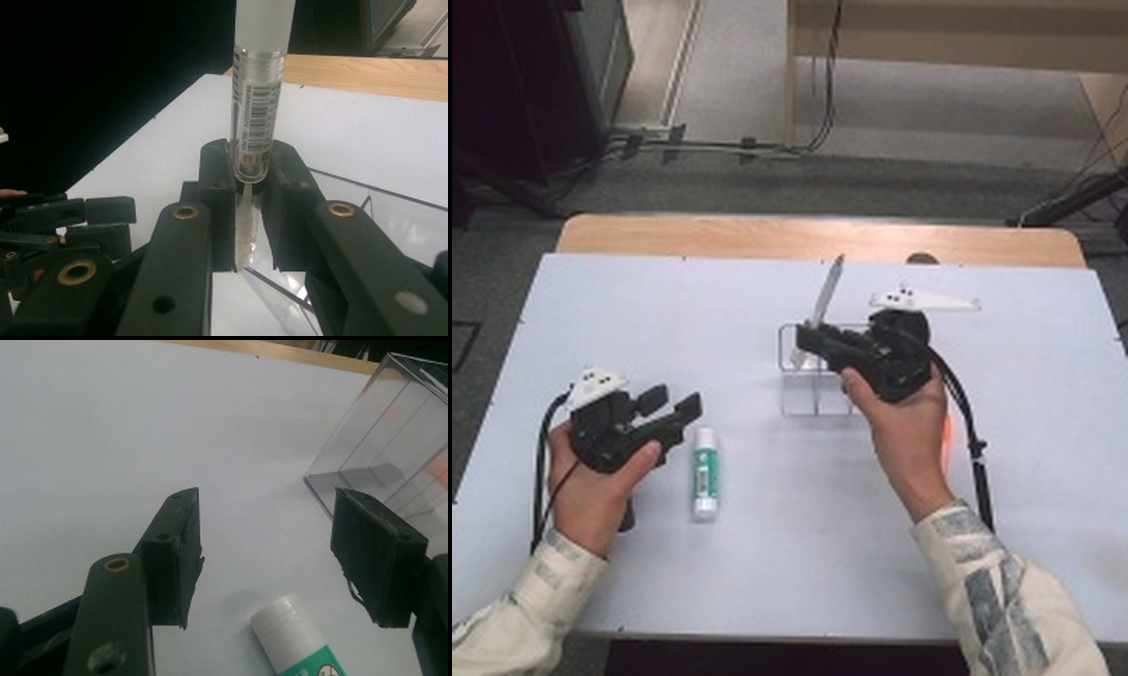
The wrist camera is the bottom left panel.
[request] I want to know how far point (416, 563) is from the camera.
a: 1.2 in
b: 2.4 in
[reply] b
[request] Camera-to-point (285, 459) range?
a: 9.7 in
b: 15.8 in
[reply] a
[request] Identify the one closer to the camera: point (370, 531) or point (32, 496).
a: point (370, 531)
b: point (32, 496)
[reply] a
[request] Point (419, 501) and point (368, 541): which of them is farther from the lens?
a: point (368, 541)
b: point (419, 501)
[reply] b
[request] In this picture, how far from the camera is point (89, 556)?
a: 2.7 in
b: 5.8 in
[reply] b
